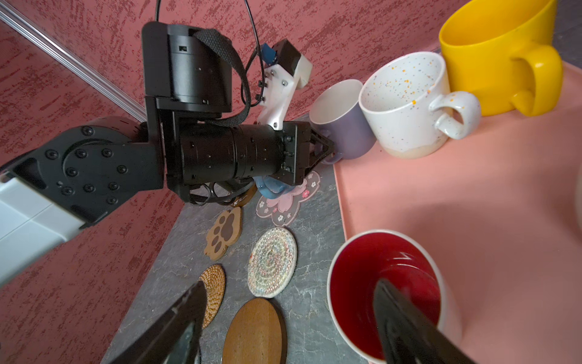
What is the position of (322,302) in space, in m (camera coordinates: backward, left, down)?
(-0.254, -0.044, 0.146)

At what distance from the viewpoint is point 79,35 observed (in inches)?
21.81

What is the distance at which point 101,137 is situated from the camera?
14.7cm

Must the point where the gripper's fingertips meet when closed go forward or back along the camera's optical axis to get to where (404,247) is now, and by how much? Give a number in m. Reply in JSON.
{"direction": "forward", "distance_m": 0.077}

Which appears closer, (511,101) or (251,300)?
(511,101)

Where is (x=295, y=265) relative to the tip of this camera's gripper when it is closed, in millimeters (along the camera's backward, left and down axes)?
(-210, -13, 74)

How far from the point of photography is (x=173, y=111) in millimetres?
172

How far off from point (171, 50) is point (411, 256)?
261 mm

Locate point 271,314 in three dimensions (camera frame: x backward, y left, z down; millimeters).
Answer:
(-277, 22, 175)

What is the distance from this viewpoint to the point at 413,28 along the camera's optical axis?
0.37 meters

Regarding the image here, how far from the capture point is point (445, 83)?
209mm

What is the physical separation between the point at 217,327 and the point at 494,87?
0.47 meters

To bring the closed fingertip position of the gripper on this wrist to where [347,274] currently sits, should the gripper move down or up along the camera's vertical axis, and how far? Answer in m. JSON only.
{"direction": "down", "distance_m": 0.034}

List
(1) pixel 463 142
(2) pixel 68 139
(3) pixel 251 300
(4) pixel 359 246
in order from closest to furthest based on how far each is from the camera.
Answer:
(2) pixel 68 139 < (4) pixel 359 246 < (1) pixel 463 142 < (3) pixel 251 300

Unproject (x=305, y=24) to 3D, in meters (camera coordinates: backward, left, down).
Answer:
(-0.407, -0.036, -0.282)

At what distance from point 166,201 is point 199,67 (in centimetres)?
72.5

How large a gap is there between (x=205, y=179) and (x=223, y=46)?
4.30 inches

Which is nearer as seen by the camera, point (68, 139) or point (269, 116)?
point (68, 139)

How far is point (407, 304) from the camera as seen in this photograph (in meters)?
0.07

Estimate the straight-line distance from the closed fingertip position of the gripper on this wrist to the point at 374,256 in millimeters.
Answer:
137

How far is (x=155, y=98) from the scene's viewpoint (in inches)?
6.50

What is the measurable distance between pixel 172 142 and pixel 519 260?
309mm

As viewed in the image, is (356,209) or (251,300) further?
(251,300)

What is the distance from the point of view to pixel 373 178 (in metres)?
0.30

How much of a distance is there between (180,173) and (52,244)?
98 mm

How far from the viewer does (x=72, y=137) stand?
0.14 m

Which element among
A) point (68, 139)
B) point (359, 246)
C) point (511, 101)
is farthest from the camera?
point (511, 101)
